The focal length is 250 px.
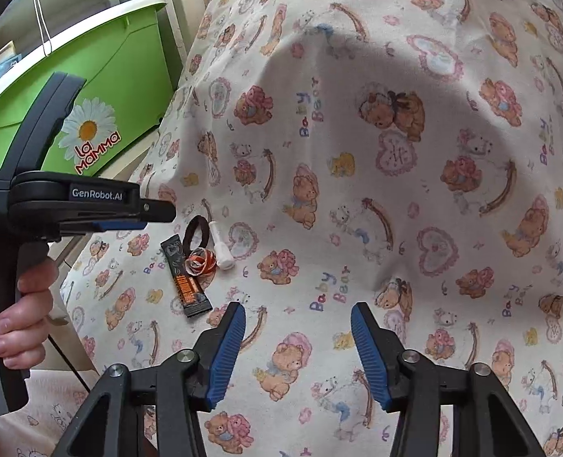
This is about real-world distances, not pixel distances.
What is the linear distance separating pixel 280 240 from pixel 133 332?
0.512ft

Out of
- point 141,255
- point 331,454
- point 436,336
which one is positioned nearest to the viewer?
point 331,454

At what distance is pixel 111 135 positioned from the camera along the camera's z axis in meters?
0.350

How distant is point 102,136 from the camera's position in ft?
1.098

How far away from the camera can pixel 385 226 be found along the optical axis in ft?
0.495

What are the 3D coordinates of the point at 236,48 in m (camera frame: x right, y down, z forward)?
(-0.041, -0.152, 0.169)

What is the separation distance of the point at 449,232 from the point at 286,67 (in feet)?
0.489

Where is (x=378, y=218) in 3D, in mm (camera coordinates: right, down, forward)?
(61, -7, 151)

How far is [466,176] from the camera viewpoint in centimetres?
10.9

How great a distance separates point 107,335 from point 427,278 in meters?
0.279

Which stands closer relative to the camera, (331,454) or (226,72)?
(331,454)

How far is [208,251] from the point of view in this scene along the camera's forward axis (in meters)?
0.208

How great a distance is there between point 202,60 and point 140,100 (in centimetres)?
19.5

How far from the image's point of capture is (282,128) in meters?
0.166

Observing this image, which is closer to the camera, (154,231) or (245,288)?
(245,288)

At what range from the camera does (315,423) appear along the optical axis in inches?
4.40

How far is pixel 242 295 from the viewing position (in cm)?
18.8

